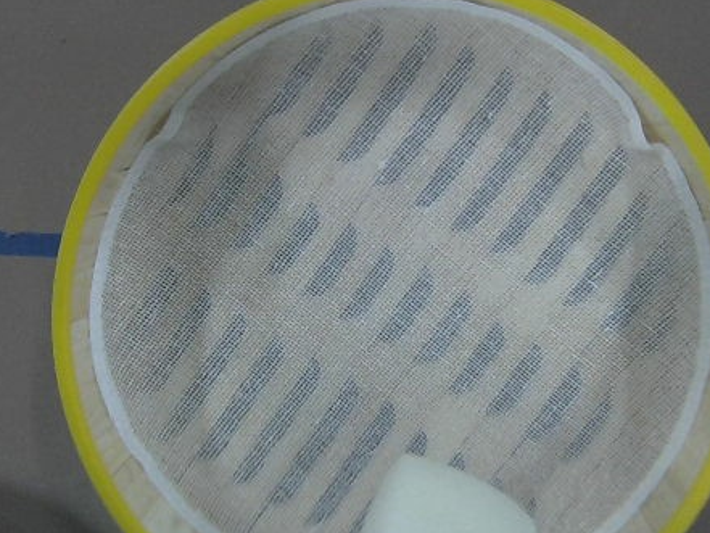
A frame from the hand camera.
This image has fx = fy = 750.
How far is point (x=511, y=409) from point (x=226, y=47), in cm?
16.0 cm
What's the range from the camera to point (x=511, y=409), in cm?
27.3 cm
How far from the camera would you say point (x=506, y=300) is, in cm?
26.8 cm
